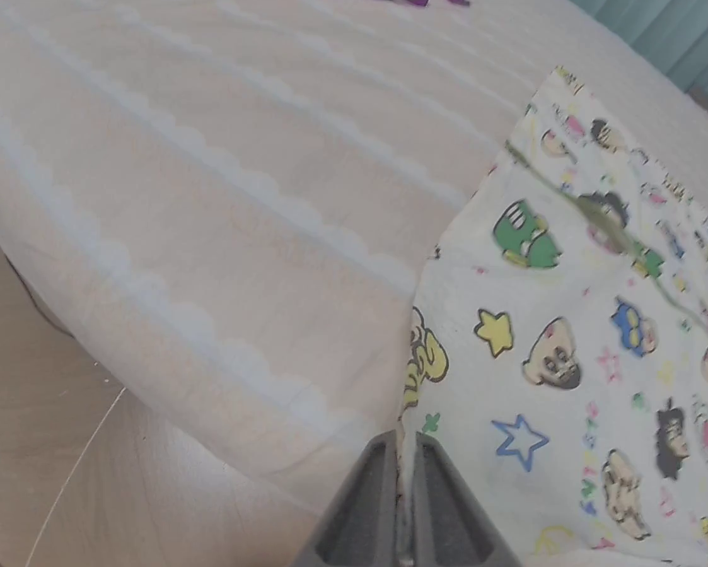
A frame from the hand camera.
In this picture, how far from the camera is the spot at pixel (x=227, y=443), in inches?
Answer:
5.8 in.
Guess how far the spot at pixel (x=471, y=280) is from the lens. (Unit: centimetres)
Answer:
14.9 cm.
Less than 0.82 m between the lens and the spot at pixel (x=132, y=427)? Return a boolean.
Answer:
True
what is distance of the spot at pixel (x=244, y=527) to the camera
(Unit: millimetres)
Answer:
433 mm.
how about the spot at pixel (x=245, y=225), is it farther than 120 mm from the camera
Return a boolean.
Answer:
True
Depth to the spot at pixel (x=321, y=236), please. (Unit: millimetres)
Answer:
169 mm.
